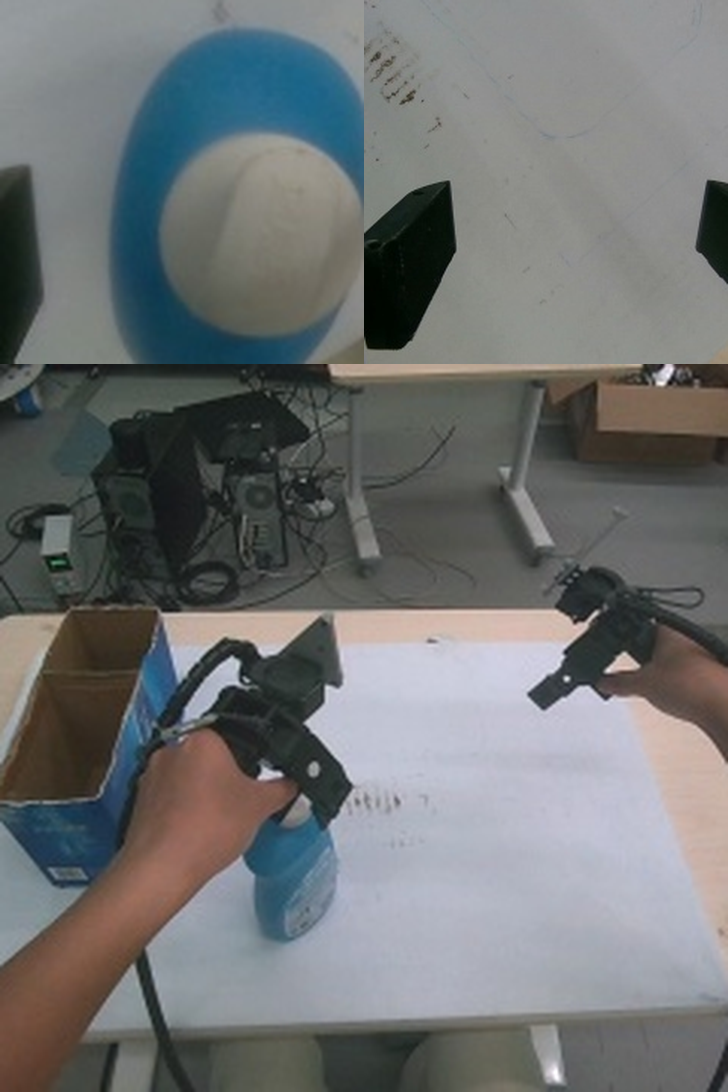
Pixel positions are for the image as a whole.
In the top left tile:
### depth from camera for the point at (350, 274)
10 centimeters

### the depth at the bottle at pixel (244, 236)?
9 centimeters

### Tell me how far into the scene the point at (298, 19) sits, measured from the camera.
28 centimeters

